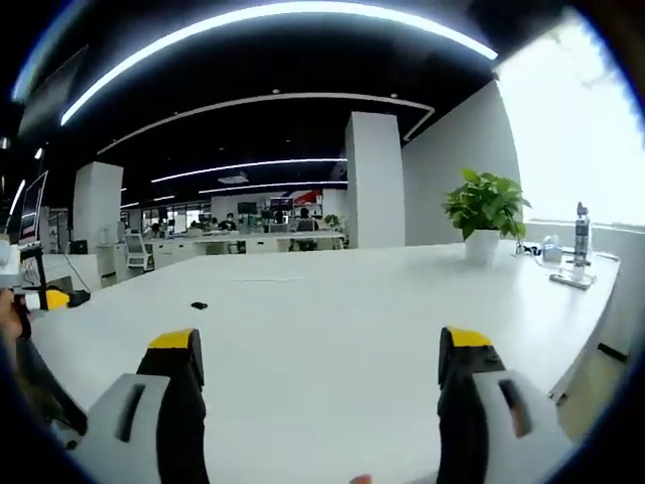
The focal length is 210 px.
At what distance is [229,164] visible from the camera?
14.899 ft

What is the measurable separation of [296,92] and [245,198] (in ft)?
10.46

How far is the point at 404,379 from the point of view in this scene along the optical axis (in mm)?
187

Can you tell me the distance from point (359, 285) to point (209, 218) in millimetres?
5409

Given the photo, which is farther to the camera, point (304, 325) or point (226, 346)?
point (304, 325)

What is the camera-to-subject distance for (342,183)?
5193 mm

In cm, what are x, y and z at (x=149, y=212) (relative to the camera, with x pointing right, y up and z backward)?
(-503.8, 83.1, -467.9)

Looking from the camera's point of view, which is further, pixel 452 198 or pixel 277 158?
pixel 277 158

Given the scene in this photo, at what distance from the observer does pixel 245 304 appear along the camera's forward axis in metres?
0.45

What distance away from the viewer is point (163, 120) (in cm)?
238.0

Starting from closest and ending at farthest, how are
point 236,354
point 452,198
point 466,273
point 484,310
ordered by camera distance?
point 236,354
point 484,310
point 466,273
point 452,198

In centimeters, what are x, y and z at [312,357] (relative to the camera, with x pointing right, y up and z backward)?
(-1.2, -15.4, -25.0)

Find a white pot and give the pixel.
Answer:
(481, 248)

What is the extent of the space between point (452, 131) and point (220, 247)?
3.79 metres

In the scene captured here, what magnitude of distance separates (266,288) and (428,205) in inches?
118.40

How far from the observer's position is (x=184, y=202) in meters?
4.82

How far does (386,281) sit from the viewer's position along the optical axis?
59.2cm

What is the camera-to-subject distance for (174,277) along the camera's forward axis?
0.65 meters
